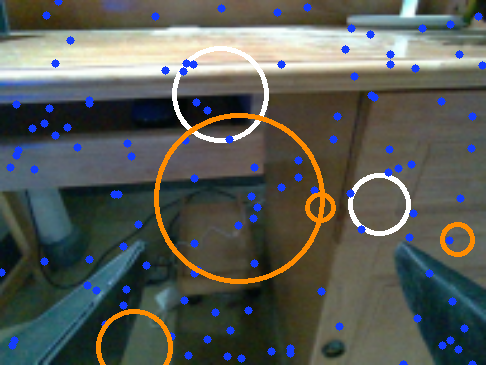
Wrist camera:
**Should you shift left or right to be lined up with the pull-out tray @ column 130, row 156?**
Hmm, left.

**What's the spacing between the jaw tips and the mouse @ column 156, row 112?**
0.236 metres from the fingertips.

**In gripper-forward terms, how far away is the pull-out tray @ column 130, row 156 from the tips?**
Estimated 0.189 metres.

